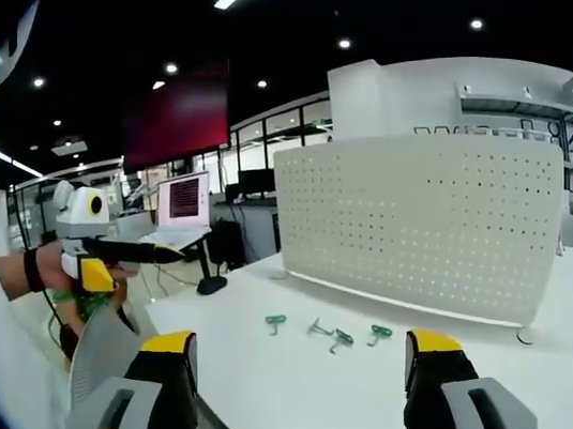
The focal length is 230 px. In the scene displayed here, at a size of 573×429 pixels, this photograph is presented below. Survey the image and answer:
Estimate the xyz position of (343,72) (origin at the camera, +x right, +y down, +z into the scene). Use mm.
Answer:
(733, -1966, 2586)

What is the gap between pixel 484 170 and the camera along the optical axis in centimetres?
28.0

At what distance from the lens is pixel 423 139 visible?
35.5cm

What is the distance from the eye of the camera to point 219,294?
23.01 inches

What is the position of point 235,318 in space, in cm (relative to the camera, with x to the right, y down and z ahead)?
(-12.1, 23.5, 47.0)

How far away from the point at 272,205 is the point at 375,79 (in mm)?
2054

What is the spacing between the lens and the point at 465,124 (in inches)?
71.87

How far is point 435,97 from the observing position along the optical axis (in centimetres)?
201.9

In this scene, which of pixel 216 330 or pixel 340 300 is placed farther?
pixel 340 300

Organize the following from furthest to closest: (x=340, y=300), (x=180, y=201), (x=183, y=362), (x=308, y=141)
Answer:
(x=308, y=141), (x=180, y=201), (x=340, y=300), (x=183, y=362)

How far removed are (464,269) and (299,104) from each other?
14.155 ft

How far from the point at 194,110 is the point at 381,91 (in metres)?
2.549

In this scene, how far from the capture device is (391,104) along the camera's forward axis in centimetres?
242.0

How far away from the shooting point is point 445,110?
77.97 inches

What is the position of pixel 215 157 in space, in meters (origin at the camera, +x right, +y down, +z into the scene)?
(-1.933, -1.559, 5.848)

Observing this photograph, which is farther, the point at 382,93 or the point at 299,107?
the point at 299,107

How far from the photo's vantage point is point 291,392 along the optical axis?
0.259 metres

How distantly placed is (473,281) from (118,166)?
6513mm

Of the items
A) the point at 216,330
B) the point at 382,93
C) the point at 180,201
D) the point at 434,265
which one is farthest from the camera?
the point at 382,93

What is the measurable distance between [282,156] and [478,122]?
2.564 meters

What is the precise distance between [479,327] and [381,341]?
8.65 inches

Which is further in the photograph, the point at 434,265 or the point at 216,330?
the point at 216,330

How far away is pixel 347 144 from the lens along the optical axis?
476 mm
